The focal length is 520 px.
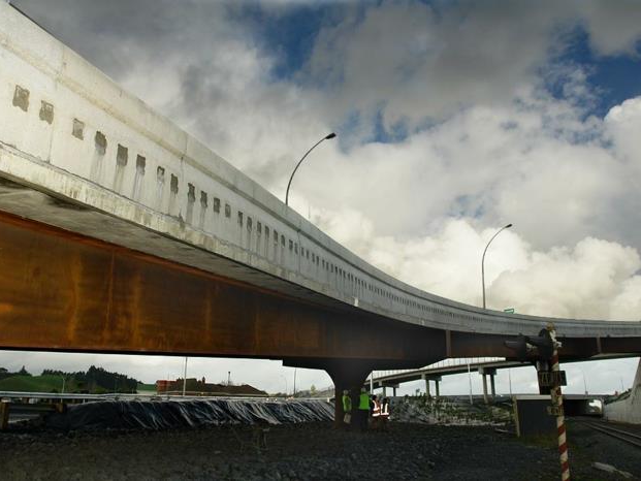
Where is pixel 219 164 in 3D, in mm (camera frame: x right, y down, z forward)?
(-1908, -1429, 9716)

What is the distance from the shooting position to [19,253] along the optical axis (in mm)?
6977

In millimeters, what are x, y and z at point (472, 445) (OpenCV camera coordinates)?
(6740, 9114, 23193)

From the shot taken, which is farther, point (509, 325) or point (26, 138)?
point (509, 325)

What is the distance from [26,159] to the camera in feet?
18.9

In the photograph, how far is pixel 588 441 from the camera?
28.8m

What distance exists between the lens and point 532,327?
45027 mm

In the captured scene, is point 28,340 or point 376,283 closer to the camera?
point 28,340

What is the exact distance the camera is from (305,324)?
15.2 meters

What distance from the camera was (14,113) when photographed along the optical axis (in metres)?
5.78

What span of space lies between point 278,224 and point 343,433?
659 inches

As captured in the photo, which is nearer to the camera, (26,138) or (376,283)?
(26,138)

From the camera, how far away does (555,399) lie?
11.6 metres

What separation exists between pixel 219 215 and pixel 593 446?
81.3 feet

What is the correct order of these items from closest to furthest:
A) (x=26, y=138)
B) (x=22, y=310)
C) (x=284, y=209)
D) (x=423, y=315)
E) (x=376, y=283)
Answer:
1. (x=26, y=138)
2. (x=22, y=310)
3. (x=284, y=209)
4. (x=376, y=283)
5. (x=423, y=315)

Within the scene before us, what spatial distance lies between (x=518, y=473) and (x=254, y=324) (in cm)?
928

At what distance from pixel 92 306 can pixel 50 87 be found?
341 centimetres

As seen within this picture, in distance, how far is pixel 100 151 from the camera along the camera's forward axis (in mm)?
6976

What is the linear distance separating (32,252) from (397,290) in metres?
17.6

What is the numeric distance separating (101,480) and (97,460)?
8.85 ft

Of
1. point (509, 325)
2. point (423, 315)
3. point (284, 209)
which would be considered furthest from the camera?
point (509, 325)

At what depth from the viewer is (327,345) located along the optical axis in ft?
55.1

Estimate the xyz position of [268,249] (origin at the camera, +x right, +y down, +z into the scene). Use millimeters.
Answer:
(-1165, 198, 11640)
